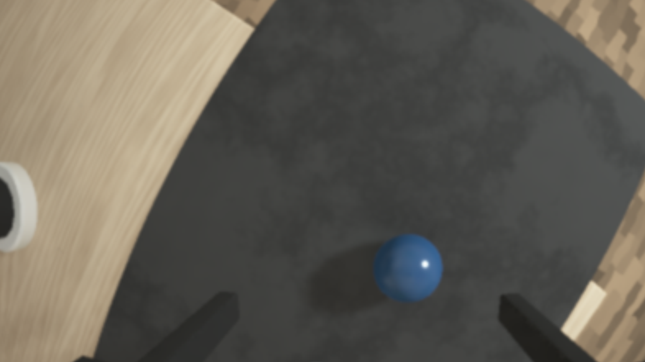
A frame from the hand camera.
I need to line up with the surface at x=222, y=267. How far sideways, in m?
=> 0.115 meters to the left.
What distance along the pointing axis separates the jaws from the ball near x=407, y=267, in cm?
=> ~9.1 centimeters.
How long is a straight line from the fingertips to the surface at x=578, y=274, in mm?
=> ~235 millimeters.
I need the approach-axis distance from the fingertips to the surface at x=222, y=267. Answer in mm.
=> ~132 millimeters.
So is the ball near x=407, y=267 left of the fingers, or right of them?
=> Right.
